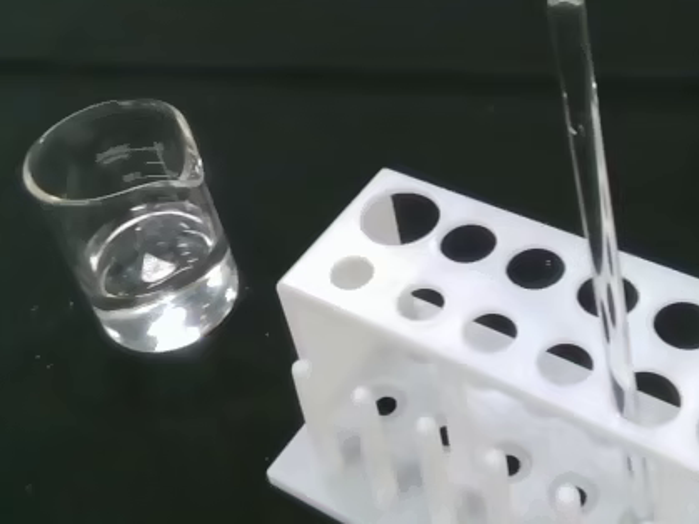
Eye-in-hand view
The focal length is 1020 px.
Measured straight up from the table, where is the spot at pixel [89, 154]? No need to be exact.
8 cm
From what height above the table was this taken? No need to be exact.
37 cm
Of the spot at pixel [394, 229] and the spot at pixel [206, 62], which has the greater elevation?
The spot at pixel [394, 229]
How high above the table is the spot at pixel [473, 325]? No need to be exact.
9 cm
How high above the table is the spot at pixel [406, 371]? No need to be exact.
6 cm
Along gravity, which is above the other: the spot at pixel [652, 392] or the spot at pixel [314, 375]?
The spot at pixel [652, 392]
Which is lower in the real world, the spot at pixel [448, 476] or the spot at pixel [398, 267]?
The spot at pixel [448, 476]
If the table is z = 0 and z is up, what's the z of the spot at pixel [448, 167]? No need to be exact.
0 cm
